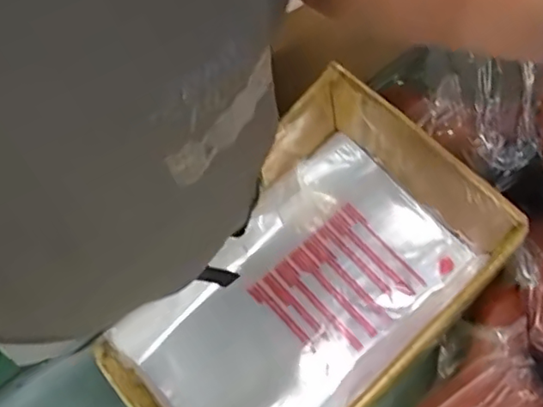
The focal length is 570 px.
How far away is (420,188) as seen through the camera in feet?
2.232

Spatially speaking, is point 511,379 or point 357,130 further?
point 357,130

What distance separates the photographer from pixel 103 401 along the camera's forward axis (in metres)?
0.780

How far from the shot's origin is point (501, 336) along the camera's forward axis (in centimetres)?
58.2

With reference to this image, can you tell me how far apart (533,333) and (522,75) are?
29.5cm

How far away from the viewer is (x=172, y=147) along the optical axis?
1.030ft

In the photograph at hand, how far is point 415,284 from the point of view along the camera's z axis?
0.711 m

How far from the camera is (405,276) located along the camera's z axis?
718 millimetres

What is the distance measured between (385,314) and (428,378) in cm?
9.7

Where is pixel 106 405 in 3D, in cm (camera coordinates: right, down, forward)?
(-19.7, 25.5, 77.8)

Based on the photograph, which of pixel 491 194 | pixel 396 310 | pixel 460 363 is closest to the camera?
pixel 491 194

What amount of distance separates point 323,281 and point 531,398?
0.292m

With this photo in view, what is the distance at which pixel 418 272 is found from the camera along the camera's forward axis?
713 millimetres

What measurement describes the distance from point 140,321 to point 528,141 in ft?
1.648

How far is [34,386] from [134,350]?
0.464ft

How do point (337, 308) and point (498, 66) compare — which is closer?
point (498, 66)

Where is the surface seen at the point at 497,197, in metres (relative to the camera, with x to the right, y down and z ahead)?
(0.235, -0.007, 0.561)

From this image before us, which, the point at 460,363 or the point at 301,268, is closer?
the point at 460,363

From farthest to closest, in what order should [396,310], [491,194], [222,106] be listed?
[396,310] > [491,194] > [222,106]

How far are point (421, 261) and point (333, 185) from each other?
157 mm

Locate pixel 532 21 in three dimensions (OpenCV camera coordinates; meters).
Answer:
(0.153, -0.107, 0.315)

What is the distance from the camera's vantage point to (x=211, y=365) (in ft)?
2.477

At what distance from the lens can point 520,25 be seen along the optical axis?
32.5 cm
